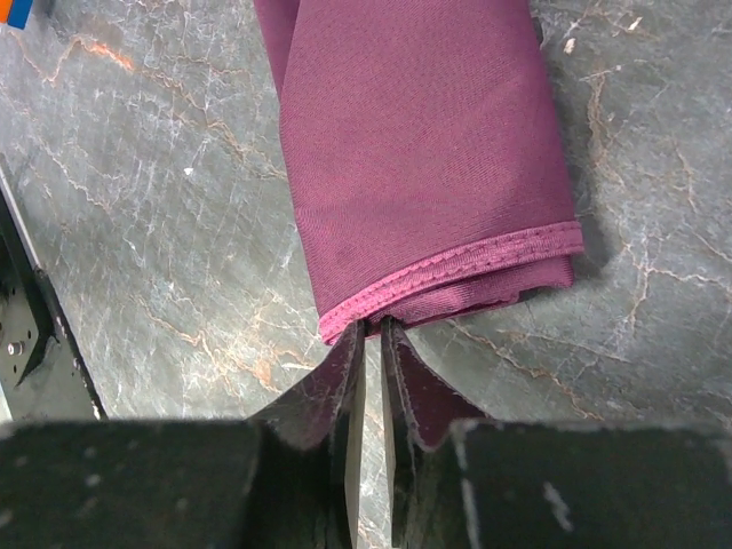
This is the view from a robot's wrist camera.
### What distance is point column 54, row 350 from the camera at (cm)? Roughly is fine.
34 centimetres

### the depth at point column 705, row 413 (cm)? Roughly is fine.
12 centimetres

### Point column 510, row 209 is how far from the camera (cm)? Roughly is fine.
12 centimetres

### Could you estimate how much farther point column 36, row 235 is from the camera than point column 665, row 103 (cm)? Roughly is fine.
24 centimetres

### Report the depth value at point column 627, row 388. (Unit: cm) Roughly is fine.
13 centimetres

